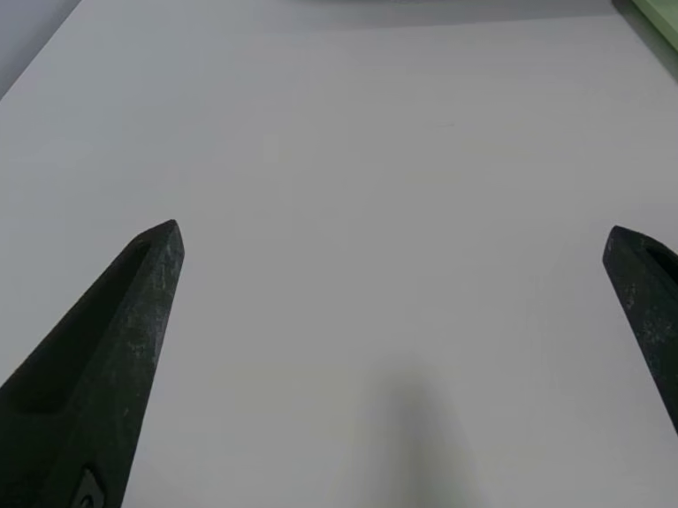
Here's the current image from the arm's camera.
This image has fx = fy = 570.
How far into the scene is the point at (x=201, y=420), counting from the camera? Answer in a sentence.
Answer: The camera's distance to the point at (x=201, y=420) comes out to 19.5 centimetres.
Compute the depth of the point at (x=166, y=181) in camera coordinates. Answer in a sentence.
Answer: The point at (x=166, y=181) appears at a camera distance of 29.3 centimetres.
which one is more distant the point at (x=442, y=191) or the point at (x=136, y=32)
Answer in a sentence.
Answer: In this photo, of the point at (x=442, y=191) and the point at (x=136, y=32), the more distant one is the point at (x=136, y=32).
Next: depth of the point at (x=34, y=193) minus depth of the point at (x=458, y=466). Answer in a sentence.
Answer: The depth of the point at (x=34, y=193) exceeds that of the point at (x=458, y=466) by 11.7 centimetres.
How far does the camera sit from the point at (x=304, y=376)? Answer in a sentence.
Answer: The distance from the camera to the point at (x=304, y=376) is 20.5 centimetres.
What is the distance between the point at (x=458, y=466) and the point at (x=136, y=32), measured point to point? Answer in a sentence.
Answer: The segment joining the point at (x=458, y=466) and the point at (x=136, y=32) has a length of 39.0 centimetres.
